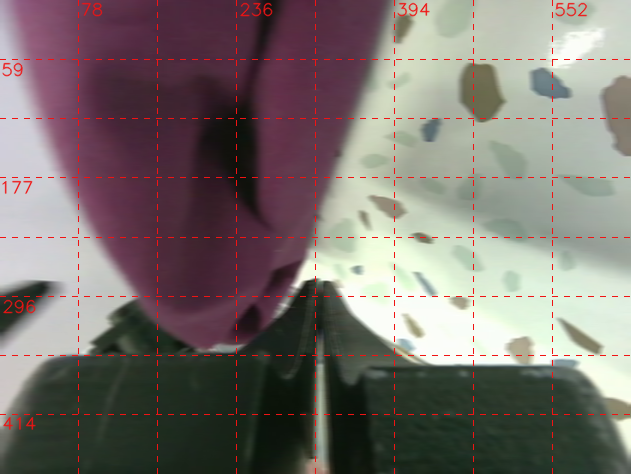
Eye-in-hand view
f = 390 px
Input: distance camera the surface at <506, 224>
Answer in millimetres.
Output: The surface at <506, 224> is at a depth of 147 mm.
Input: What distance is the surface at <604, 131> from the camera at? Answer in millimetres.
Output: The surface at <604, 131> has a depth from the camera of 106 mm.
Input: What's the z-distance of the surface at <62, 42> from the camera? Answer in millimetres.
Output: The surface at <62, 42> has a depth from the camera of 85 mm.
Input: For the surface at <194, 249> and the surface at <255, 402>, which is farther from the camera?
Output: Depth comparison of the surface at <194, 249> and the surface at <255, 402>: the farther is the surface at <194, 249>.
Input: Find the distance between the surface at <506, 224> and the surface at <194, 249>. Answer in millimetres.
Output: As the crow flies, the surface at <506, 224> to the surface at <194, 249> is 119 mm.
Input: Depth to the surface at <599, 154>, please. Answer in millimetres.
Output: The camera is separated from the surface at <599, 154> by 110 mm.
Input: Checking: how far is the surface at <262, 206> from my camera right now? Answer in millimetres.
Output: Looking through the camera, the surface at <262, 206> is about 165 mm away.
